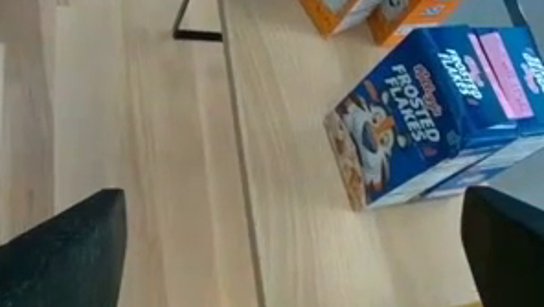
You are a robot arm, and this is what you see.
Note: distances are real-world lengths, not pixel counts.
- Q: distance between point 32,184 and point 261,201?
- around 215 mm
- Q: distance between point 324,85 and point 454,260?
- around 155 mm
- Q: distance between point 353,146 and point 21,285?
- around 344 mm
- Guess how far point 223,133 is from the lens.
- around 574 mm
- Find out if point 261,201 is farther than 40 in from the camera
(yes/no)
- no
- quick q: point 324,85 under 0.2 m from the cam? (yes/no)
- no
